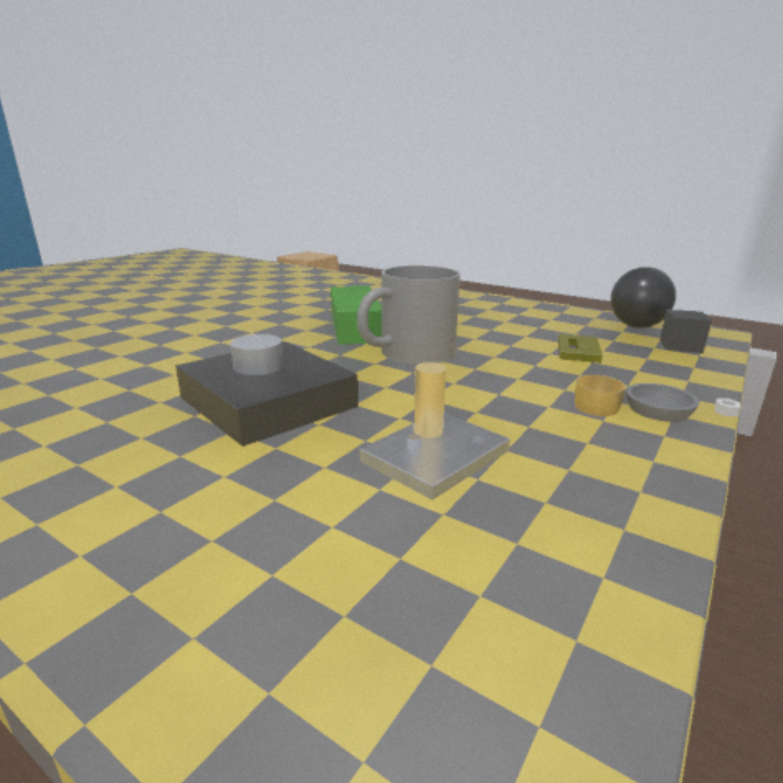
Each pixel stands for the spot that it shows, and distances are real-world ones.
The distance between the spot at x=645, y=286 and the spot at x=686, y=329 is 7.6 cm.
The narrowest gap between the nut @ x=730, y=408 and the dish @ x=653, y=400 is 1.8 cm.
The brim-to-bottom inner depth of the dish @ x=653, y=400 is 0.9 cm.
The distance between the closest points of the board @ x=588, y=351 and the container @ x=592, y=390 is 9.4 cm.
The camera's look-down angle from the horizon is 23 deg.
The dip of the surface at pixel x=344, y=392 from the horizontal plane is 90 deg.
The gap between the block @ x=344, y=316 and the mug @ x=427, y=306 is 0.8 cm.
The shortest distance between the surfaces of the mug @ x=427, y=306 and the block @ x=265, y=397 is 5.9 cm.
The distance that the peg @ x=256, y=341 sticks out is 2.1 cm.
